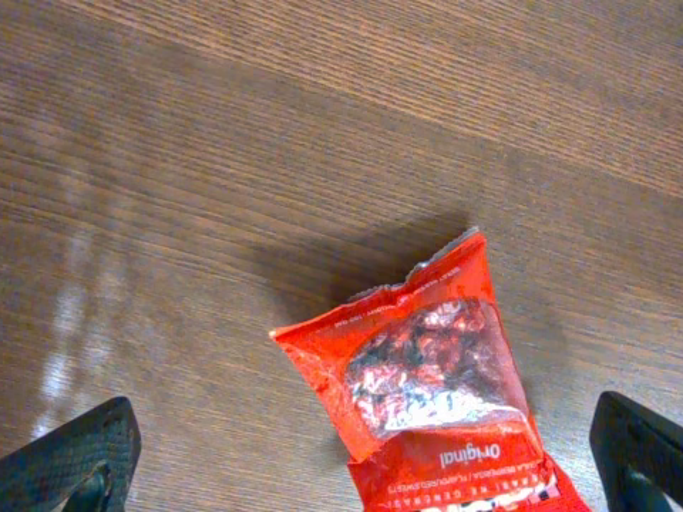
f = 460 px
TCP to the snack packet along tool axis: 10.1 cm
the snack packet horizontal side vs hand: right
